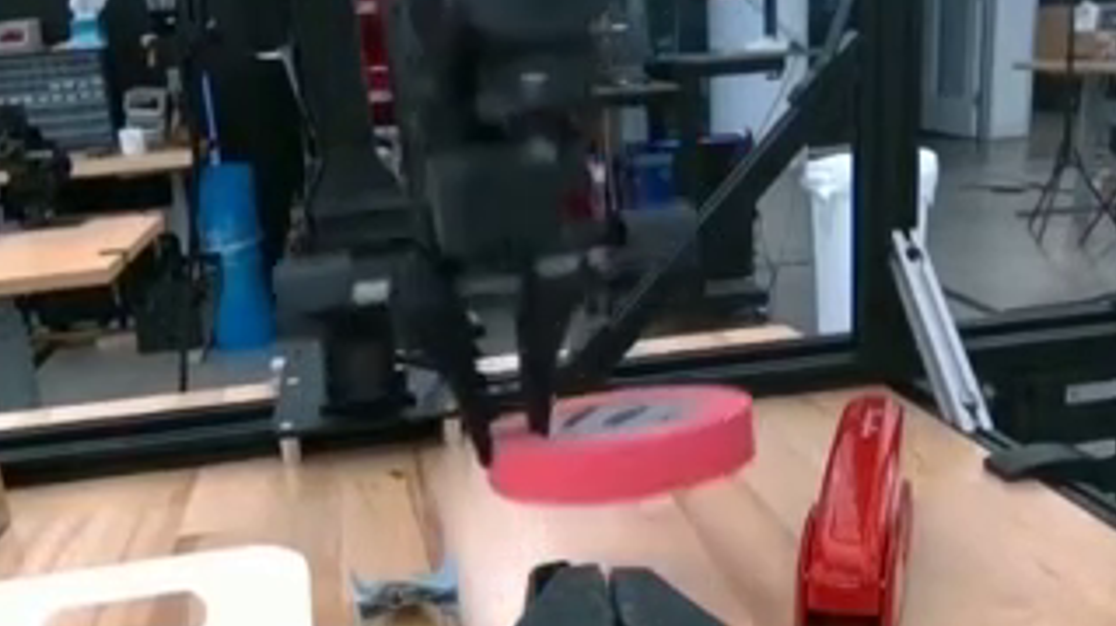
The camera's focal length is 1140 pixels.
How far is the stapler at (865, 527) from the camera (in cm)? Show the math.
Actual size ≈ 4.2 cm
Endpoints: (806, 521), (907, 532)
Size in pixels = √((907 − 806)² + (532 − 521)²) = 102 px
Distance from the camera = focal length × actual size ÷ size in pixels = 1140 × 4.2 ÷ 102 = 46.9 cm
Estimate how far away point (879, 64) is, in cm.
71.9
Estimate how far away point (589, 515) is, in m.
0.62
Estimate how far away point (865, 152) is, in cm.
74.2
